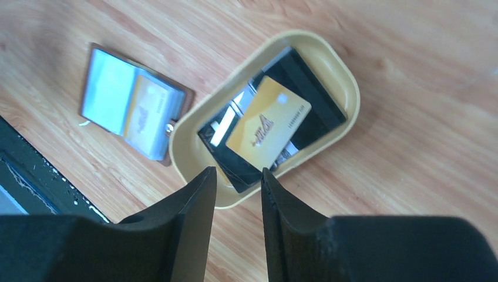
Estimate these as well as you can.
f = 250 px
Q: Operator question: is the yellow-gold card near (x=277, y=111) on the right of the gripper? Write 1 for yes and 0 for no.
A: 1
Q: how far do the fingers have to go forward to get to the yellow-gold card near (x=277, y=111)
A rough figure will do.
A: 0.10 meters
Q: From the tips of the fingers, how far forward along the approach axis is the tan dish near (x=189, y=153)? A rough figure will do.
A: 0.09 meters
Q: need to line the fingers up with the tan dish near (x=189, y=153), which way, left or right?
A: left
